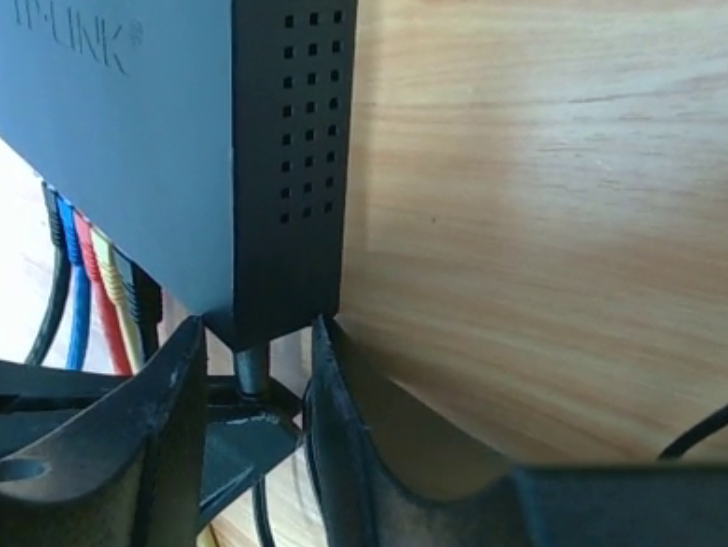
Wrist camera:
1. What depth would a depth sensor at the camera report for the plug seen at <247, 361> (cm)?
14.5cm
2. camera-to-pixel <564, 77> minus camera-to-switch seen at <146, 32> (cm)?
-3.1cm
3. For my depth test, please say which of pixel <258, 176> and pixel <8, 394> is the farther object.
pixel <8, 394>
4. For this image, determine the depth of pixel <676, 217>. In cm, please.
9.0cm
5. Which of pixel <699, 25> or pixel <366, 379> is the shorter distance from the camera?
pixel <699, 25>
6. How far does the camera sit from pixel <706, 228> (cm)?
8.7cm
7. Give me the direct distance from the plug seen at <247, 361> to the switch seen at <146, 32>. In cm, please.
6.6cm
